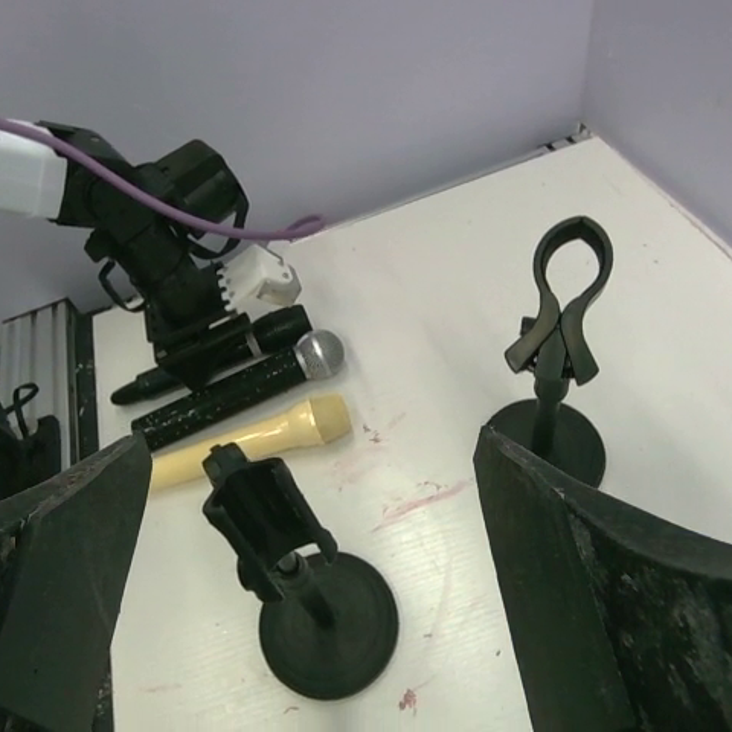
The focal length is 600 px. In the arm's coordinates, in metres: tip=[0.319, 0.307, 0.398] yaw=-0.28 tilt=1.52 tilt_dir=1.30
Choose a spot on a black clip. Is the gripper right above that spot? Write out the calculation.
Black clip: at (581, 366)
Spot straight below the gripper: (414, 698)
Gap right in the image ~ 0.122 m
Gap up in the image ~ 0.134 m
Image right, in the arm's axes = (cos(yaw), sin(yaw)) = (cos(-0.28), sin(-0.28)) = (0.961, -0.276)
Image up, in the arm's axes = (-sin(yaw), cos(yaw)) = (0.276, 0.961)
Move = gap right * image right + gap up * image up = 0.122 * (0.961, -0.276) + 0.134 * (0.276, 0.961) = (0.154, 0.095) m
New position = tip + move = (0.319, 0.307) + (0.154, 0.095) = (0.473, 0.402) m
Distance to move = sqrt(0.154**2 + 0.095**2) = 0.181 m
Lined up (within 0.02 m)? 0.181 >= 0.02, so no
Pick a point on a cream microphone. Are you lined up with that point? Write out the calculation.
Cream microphone: at (317, 420)
Spot straight below the gripper: (414, 698)
Gap right in the image ~ -0.068 m
Gap up in the image ~ 0.229 m
Image right, in the arm's axes = (cos(yaw), sin(yaw)) = (cos(-0.28), sin(-0.28)) = (0.961, -0.276)
Image up, in the arm's axes = (-sin(yaw), cos(yaw)) = (0.276, 0.961)
Move = gap right * image right + gap up * image up = -0.068 * (0.961, -0.276) + 0.229 * (0.276, 0.961) = (-0.002, 0.239) m
New position = tip + move = (0.319, 0.307) + (-0.002, 0.239) = (0.317, 0.546) m
Distance to move = sqrt((-0.002)**2 + 0.239**2) = 0.239 m
Lined up (within 0.02 m)? 0.239 >= 0.02, so no
